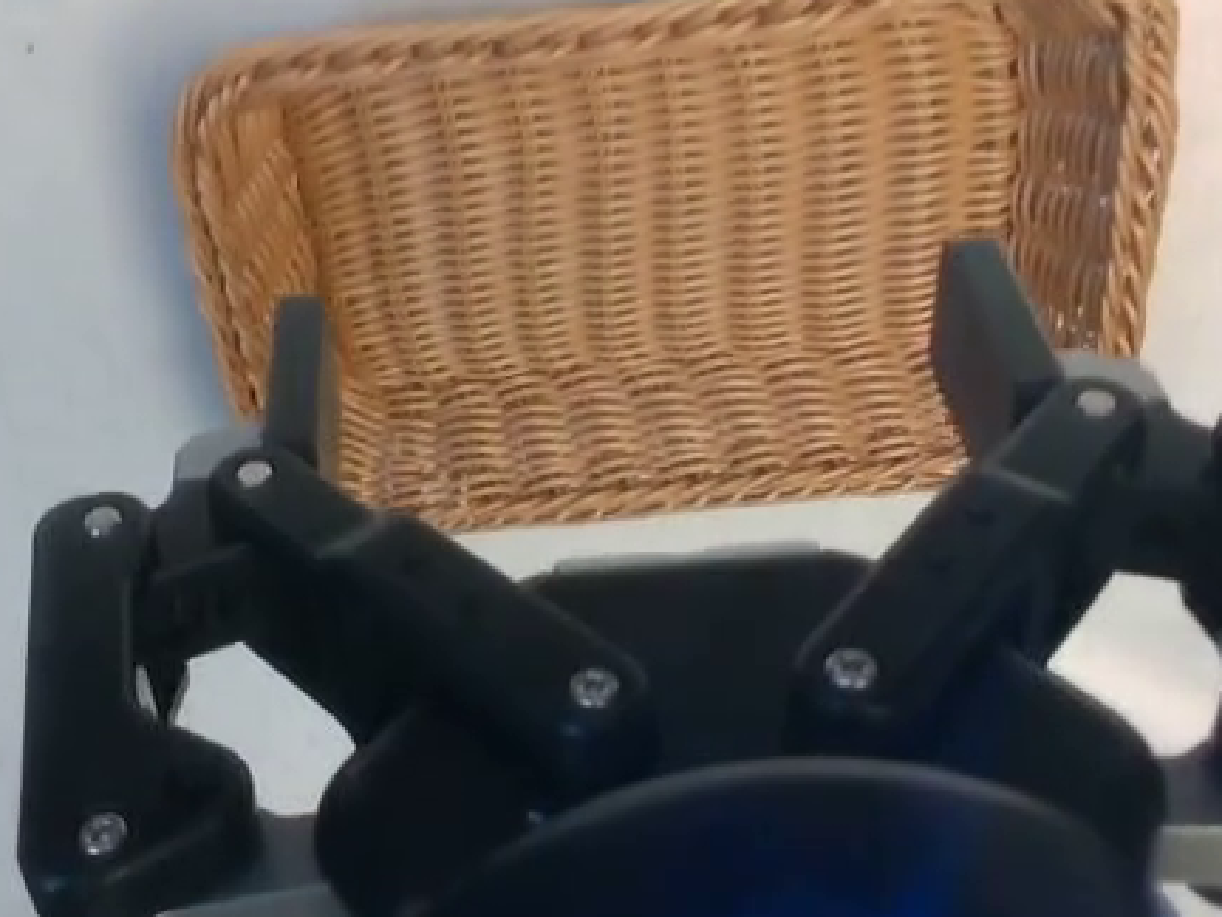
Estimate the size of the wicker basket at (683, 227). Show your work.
Physical size ≈ 30.0 cm
Edge pixels: (209, 318), (1167, 187)
Apparent size = √((1167 - 209)² + (318 - 187)²) = 967 px
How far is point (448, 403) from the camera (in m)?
0.637
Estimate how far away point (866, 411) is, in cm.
61.5
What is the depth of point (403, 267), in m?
0.605
